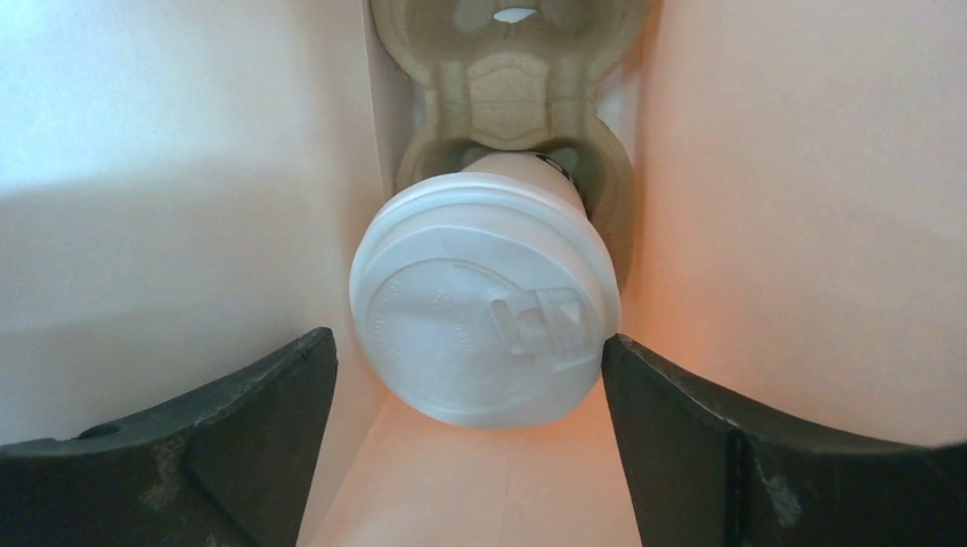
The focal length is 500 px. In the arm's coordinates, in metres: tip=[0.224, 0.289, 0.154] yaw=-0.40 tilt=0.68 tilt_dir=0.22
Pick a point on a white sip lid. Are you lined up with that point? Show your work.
White sip lid: at (485, 302)
Spot straight below the gripper: (467, 339)
Error right in the image: about -0.001 m
Error up in the image: about 0.019 m
Image right, in the arm's axes = (cos(yaw), sin(yaw)) = (cos(-0.40), sin(-0.40)) = (0.921, -0.389)
Image up, in the arm's axes = (-sin(yaw), cos(yaw)) = (0.389, 0.921)
Move = error right * image right + error up * image up = -0.001 * (0.921, -0.389) + 0.019 * (0.389, 0.921) = (0.006, 0.018) m
Target = tip + move = (0.224, 0.289) + (0.006, 0.018) = (0.230, 0.307) m
Length of the move = sqrt(0.006^2 + 0.018^2) = 0.019 m
Lined up (within 0.02 m)? 0.019 < 0.02, so yes
